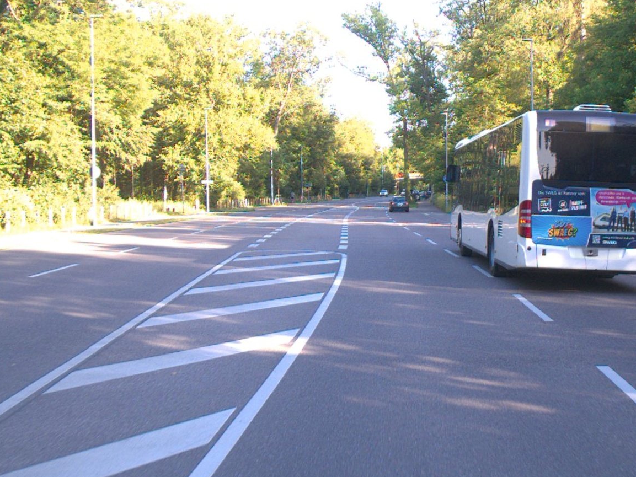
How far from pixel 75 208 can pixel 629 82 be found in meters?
32.5

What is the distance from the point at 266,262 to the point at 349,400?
1330 cm

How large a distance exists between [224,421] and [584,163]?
885 cm

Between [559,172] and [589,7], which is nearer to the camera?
[559,172]

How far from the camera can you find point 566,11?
68038mm

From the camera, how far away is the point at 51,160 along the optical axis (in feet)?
148

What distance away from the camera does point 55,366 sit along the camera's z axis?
8.11m

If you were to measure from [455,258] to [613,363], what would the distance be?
1322 centimetres

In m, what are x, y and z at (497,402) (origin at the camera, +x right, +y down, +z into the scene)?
(1.35, 1.18, 6.67)

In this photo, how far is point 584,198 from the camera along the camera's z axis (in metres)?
13.4

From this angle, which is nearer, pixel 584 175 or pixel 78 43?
pixel 584 175

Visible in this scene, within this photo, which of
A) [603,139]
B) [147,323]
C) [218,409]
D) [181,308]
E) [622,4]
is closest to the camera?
[218,409]

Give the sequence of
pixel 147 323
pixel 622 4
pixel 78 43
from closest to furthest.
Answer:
1. pixel 147 323
2. pixel 78 43
3. pixel 622 4

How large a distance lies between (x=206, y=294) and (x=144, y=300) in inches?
39.9

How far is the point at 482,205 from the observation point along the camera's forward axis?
19247 millimetres

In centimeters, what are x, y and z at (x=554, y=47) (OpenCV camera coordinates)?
(2072, -1599, 7630)

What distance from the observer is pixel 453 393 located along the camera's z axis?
22.9 feet

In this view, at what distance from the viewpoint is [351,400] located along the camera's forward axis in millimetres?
6772

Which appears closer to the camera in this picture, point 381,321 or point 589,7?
point 381,321

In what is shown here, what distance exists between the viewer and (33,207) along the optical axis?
39.2 metres

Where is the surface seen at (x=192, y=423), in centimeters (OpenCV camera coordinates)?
(-83, 117, 611)

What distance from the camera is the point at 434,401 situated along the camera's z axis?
22.0 feet

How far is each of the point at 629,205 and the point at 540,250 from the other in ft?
5.02
